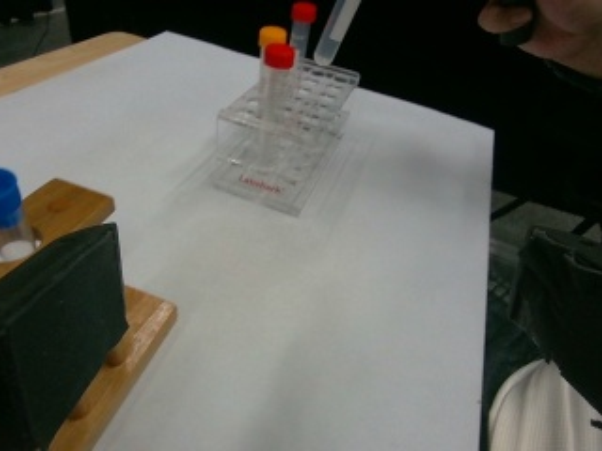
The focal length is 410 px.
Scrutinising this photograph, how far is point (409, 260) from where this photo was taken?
329 mm

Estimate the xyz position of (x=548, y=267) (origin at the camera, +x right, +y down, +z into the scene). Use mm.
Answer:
(48, 8, 82)

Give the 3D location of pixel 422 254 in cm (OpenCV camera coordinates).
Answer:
(9.8, 2.4, 33.7)

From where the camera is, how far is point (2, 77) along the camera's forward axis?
0.477m

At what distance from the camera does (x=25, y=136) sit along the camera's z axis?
1.196 ft

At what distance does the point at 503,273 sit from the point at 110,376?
128.7cm

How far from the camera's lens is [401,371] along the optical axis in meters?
0.253

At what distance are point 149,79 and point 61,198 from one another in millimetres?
350

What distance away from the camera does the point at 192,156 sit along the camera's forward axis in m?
0.386

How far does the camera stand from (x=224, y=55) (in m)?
0.586

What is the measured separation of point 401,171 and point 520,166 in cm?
95.0

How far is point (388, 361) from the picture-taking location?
25.6 centimetres

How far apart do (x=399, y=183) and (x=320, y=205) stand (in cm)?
9.7

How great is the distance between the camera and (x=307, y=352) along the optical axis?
251 mm

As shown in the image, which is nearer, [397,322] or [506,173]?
[397,322]

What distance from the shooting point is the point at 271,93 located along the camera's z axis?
0.962ft

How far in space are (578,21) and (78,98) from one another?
45.7 cm

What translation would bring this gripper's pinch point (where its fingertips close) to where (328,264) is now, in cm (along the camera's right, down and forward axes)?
(1.7, 2.1, 19.7)

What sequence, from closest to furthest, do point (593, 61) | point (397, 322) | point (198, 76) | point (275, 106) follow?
point (397, 322) → point (275, 106) → point (593, 61) → point (198, 76)

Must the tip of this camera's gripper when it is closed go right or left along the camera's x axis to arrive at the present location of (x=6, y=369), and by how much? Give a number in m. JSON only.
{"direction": "left", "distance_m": 0.043}

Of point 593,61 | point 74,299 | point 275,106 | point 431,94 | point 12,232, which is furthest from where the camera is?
point 431,94

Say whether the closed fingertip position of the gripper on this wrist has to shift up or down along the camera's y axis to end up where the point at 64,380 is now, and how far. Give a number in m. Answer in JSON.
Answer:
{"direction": "down", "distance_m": 0.019}

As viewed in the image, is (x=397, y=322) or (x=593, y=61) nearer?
(x=397, y=322)

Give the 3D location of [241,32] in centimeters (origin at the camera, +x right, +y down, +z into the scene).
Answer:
(-16.1, -52.3, 109.8)

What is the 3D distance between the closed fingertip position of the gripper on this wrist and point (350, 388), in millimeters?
154

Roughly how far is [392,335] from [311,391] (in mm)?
70

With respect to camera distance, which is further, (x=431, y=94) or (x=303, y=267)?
(x=431, y=94)
